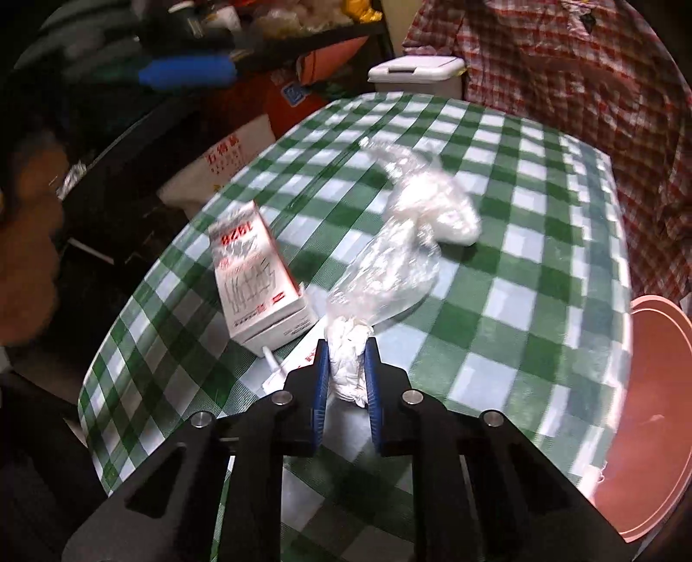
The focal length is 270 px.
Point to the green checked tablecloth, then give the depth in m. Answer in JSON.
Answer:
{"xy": [519, 303], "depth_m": 0.148}

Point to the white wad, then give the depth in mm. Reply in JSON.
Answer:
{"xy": [348, 368], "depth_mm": 118}

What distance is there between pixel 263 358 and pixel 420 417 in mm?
131

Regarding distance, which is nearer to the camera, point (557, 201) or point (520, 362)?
point (520, 362)

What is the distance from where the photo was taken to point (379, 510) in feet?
0.33

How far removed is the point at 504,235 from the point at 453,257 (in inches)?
1.96

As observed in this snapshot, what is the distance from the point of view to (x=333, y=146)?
1.022 feet

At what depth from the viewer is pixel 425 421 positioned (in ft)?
0.21

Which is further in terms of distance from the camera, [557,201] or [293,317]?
[557,201]

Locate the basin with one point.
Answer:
(649, 415)

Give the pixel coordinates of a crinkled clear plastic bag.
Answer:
[398, 242]

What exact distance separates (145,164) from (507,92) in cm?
82.8

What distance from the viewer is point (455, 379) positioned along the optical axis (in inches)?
5.31

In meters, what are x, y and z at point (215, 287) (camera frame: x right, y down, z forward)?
(-0.118, 0.004, 0.220)

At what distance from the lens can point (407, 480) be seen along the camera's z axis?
109 millimetres

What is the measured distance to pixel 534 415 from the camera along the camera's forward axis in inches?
4.23

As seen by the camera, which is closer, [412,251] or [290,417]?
[290,417]

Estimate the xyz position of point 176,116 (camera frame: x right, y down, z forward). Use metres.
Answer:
(-0.239, -0.235, 0.261)

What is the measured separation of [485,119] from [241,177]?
1.166ft

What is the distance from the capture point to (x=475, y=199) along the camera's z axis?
20.6cm

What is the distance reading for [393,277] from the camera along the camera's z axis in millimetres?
155
